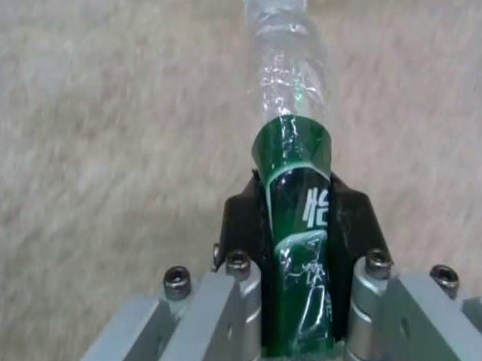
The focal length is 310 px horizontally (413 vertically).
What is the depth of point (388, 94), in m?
0.238
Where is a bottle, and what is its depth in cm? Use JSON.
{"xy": [291, 148], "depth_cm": 11.2}
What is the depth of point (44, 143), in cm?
19.6
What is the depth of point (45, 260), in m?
0.166
